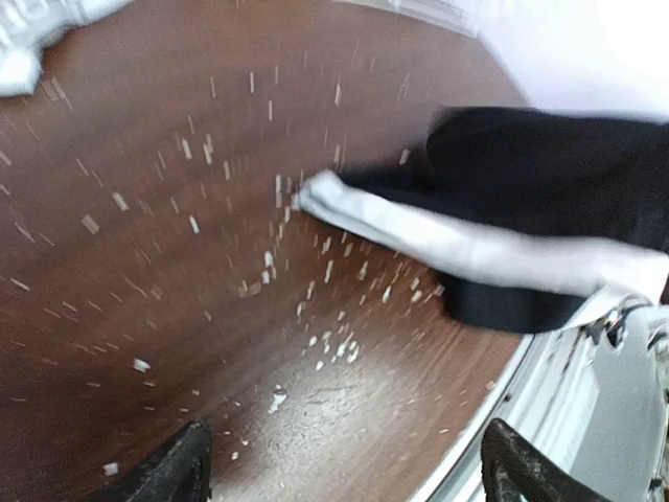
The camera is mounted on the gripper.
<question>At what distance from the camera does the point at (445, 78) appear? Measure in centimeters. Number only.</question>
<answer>33.3</answer>
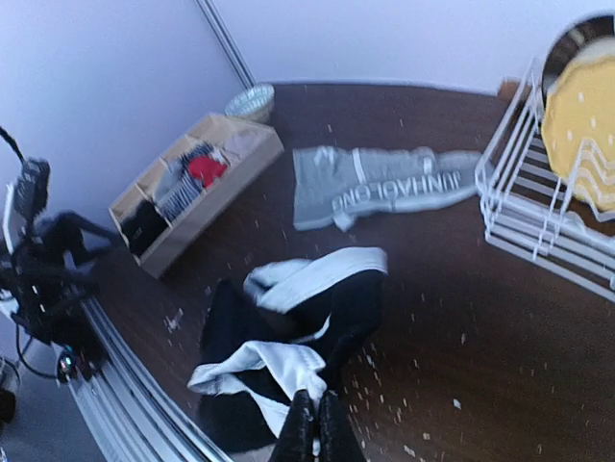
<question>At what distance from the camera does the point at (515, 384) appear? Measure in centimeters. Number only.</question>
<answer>25.1</answer>
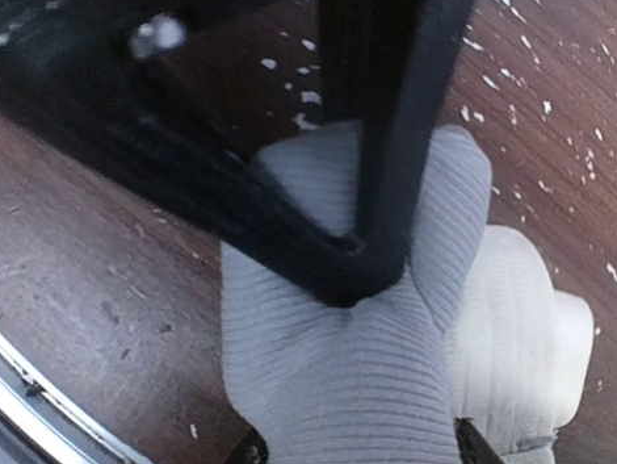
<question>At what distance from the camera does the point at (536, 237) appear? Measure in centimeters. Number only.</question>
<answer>12.1</answer>
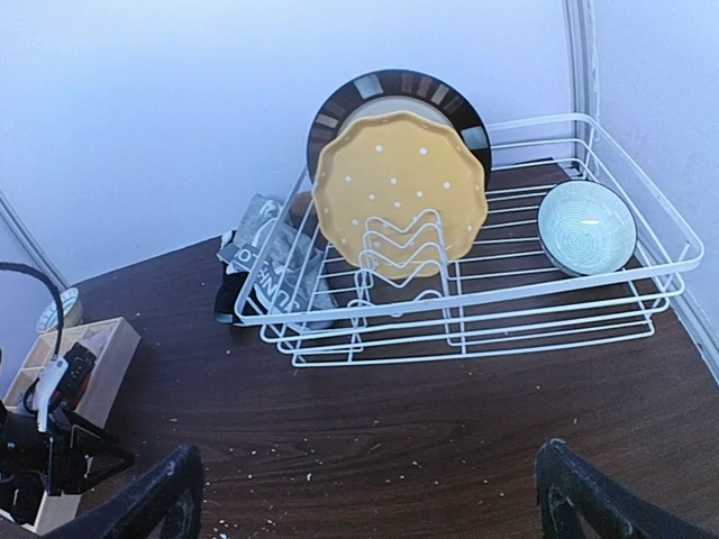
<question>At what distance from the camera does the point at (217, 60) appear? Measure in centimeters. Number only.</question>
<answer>49.6</answer>
